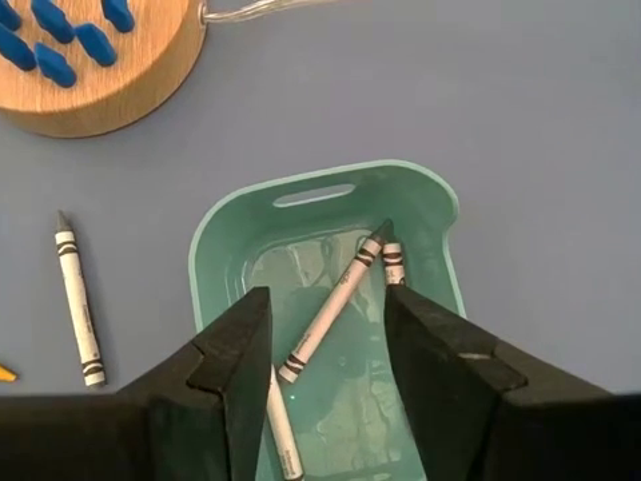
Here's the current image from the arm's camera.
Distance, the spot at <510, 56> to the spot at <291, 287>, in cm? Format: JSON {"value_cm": 17.2}
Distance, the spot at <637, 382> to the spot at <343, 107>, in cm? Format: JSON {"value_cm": 19.6}
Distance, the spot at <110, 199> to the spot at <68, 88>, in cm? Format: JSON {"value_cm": 5.7}
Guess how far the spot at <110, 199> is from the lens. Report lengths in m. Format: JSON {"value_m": 0.222}
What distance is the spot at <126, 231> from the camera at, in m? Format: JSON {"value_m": 0.220}
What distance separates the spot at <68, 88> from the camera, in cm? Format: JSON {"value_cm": 19.7}
